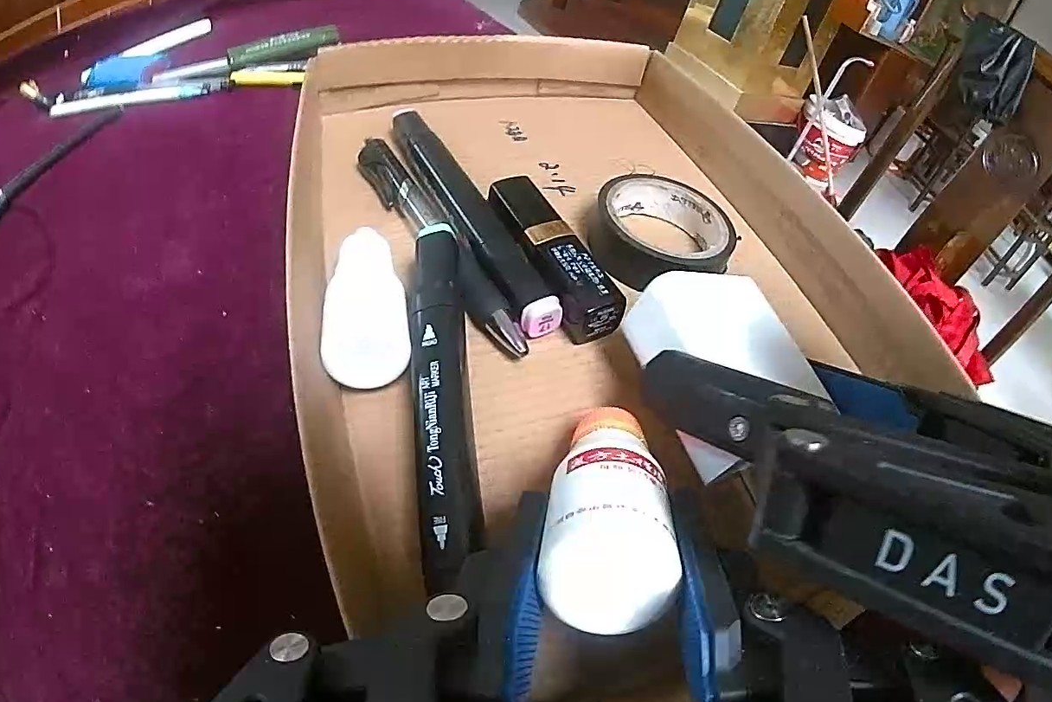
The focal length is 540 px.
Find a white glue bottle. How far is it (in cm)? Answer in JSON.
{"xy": [608, 535], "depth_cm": 9.5}
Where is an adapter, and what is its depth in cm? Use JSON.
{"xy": [721, 317], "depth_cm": 14.7}
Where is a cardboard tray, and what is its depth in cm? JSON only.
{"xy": [798, 233], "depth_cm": 22.9}
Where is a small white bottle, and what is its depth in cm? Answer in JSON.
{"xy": [362, 317], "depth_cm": 13.5}
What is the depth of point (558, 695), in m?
0.111
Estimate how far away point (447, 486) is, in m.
0.120
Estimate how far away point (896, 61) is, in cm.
196.4
